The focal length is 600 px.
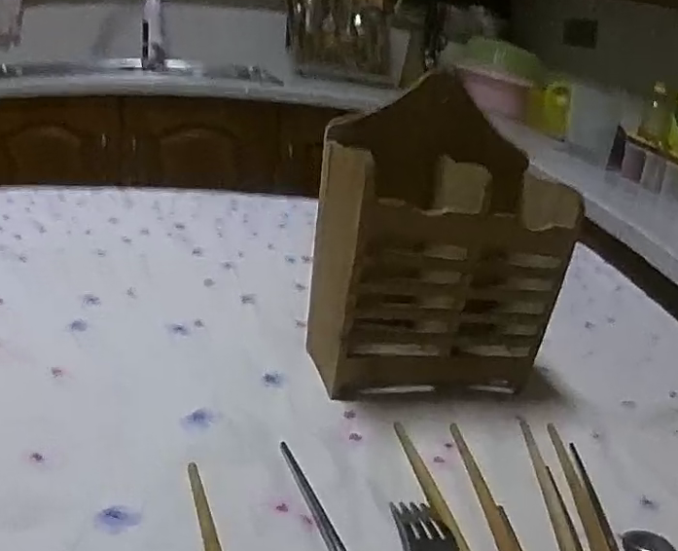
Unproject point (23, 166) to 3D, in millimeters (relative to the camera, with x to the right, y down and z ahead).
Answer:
(-698, -278, 1237)

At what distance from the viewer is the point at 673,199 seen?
108.1 centimetres

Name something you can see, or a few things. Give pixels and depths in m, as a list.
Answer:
- worktop (16, 391): 0.283 m

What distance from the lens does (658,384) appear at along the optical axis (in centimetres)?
44.3

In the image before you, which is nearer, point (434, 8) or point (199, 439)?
point (199, 439)

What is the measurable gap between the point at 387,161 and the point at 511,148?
92 mm

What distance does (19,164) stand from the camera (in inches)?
48.42

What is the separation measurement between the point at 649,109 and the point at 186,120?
1.079 m

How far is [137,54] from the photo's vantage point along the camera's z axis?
66.22 inches

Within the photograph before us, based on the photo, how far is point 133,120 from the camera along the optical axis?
126.6 cm

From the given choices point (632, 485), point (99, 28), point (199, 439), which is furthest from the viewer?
point (99, 28)

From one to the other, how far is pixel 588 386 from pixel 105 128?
3.816 ft

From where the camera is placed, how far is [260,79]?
1.462 metres

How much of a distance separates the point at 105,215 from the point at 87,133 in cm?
82.1

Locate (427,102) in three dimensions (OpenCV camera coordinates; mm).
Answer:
(57, -105, 354)

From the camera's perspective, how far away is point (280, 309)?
16.81 inches

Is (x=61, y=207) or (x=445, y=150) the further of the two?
(x=61, y=207)

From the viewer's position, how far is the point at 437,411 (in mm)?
346
